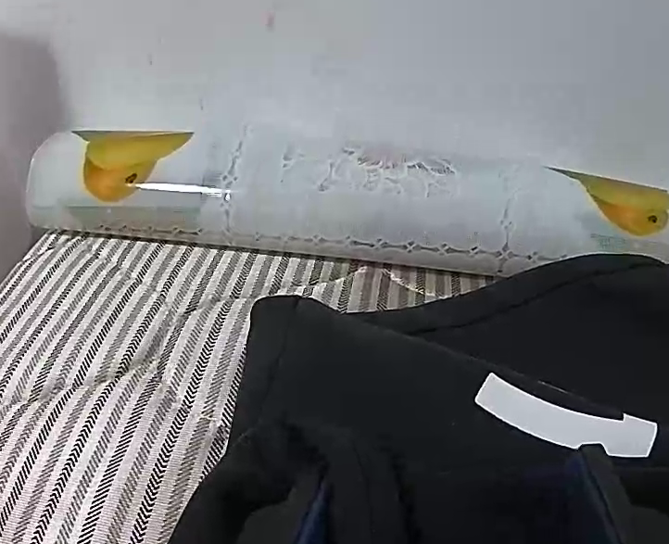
depth of the spot at (x=183, y=475) = 17.0cm
the striped bed cover seen at (x=32, y=411) → the spot at (x=608, y=409) length = 20.4cm
depth of the spot at (x=463, y=257) = 25.6cm
depth at the striped bed cover seen at (x=32, y=411) = 18.9cm
viewer distance to the spot at (x=169, y=213) = 26.3cm
the spot at (x=169, y=213) to the spot at (x=348, y=384) straight line = 14.1cm
the spot at (x=183, y=475) ↔ the spot at (x=180, y=280) distance = 10.6cm
